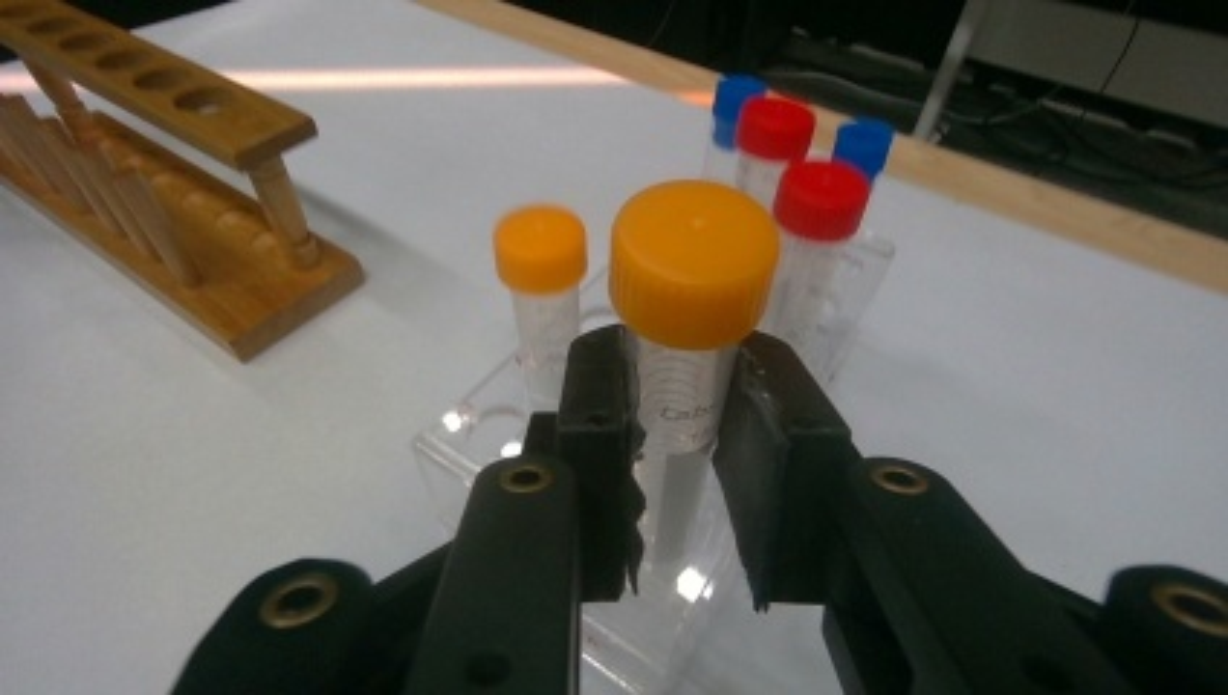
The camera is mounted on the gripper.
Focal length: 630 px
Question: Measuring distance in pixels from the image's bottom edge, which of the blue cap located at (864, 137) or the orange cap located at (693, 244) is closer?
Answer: The orange cap.

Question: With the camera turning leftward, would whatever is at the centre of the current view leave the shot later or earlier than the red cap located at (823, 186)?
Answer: Later.

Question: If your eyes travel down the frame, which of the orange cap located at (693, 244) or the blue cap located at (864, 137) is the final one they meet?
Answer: The orange cap.

